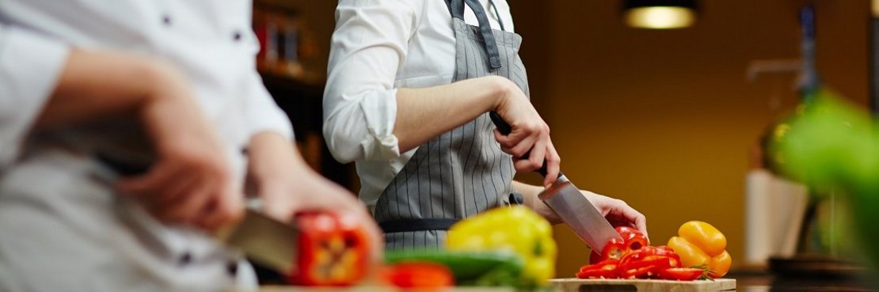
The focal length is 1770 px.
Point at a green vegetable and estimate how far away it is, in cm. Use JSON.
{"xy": [469, 266], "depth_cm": 200.5}
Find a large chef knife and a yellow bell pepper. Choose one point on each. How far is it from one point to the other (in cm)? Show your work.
Large chef knife: pixel (237, 235), depth: about 190.6 cm
Yellow bell pepper: pixel (510, 238), depth: about 222.5 cm
Difference across the image: about 30.7 cm
Depth difference = 222.5 - 190.6 = 31.9 cm
Straight-line distance = sqrt(difference across the image^2 + depth difference^2) = sqrt(30.7^2 + 31.9^2) = 44.3 cm
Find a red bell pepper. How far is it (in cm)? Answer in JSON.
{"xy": [329, 251], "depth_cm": 183.5}
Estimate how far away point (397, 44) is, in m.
2.96
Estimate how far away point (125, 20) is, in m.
1.93
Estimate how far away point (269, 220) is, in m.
1.87
